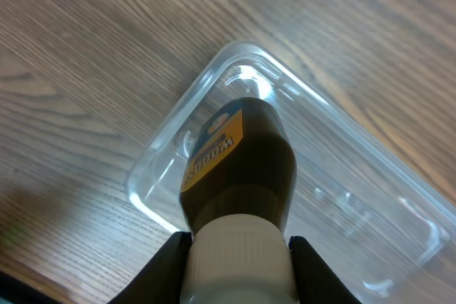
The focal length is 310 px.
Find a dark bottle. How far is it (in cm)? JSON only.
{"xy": [241, 169], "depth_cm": 10.9}
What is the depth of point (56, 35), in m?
0.26
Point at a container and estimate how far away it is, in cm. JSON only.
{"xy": [409, 254], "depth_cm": 33.4}
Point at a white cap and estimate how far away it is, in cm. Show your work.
Position in the image: (239, 249)
Endpoints: (190, 255), (289, 258)
Apparent size = √((289 − 190)² + (258 − 255)²) = 99 px
Real size ≈ 2.6 cm
Depth = focal length × real size / apparent size = 310 × 2.6 / 99 = 8.1 cm
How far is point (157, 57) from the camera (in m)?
0.27
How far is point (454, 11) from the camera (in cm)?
26.8
